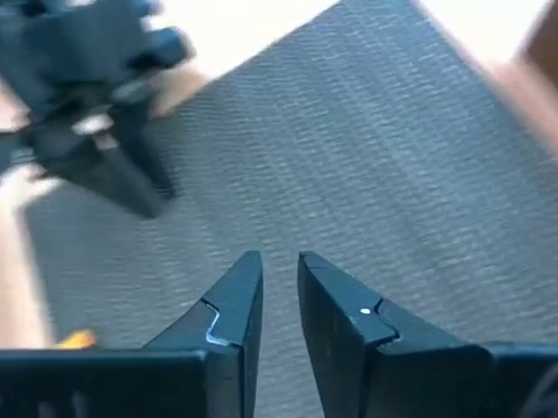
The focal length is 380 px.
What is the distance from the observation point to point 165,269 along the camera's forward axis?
26.7cm

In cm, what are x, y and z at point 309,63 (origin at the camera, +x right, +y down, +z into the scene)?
(2.2, -10.8, 28.2)

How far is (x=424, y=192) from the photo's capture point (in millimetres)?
242

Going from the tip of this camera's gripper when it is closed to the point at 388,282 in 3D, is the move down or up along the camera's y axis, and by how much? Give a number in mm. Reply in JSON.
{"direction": "down", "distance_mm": 26}

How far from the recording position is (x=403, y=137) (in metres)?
0.253

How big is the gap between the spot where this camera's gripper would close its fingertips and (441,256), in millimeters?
153

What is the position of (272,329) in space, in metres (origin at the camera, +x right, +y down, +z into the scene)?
(-0.005, 0.076, 0.241)

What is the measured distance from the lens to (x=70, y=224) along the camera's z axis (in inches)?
11.58

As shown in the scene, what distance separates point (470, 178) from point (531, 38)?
0.291 feet

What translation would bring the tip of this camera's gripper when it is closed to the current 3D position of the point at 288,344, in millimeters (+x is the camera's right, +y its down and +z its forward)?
(4, 66, 127)

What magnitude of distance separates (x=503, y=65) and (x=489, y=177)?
7.6 cm

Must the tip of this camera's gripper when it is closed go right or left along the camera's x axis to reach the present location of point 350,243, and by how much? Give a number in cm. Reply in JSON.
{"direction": "right", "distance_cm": 4.3}

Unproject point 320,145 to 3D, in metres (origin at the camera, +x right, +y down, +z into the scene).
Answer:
(0.028, -0.044, 0.264)

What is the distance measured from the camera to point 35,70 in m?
0.195

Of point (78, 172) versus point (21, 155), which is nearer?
point (21, 155)

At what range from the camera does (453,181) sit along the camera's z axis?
0.240 metres

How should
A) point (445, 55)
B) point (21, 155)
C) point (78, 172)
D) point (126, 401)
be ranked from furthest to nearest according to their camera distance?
point (445, 55) → point (78, 172) → point (21, 155) → point (126, 401)

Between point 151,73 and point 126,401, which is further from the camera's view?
point 151,73

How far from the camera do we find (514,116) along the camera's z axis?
0.793ft

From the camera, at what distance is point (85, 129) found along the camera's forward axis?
0.234 meters

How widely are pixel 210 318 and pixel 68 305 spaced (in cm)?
26.4

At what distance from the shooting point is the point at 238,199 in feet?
0.878

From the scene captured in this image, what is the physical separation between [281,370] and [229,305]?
182 mm

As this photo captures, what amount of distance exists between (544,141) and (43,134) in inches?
11.59

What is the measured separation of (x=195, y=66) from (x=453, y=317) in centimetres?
25.8

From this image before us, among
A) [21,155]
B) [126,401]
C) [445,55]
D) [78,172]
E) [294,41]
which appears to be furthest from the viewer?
[294,41]

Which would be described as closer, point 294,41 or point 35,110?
point 35,110
